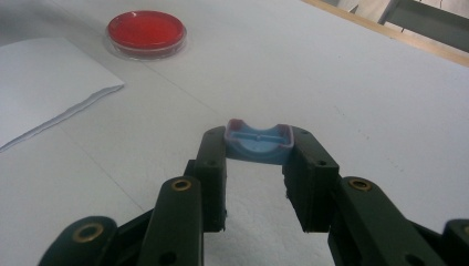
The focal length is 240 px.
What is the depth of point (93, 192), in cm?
14.3
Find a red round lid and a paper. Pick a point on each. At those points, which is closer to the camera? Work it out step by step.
Red round lid: at (145, 30), depth ≈ 24.6 cm
Paper: at (54, 80), depth ≈ 19.2 cm
Comparison: 19.2 < 24.6
Answer: paper
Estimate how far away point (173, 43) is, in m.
0.237
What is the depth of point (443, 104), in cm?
25.2
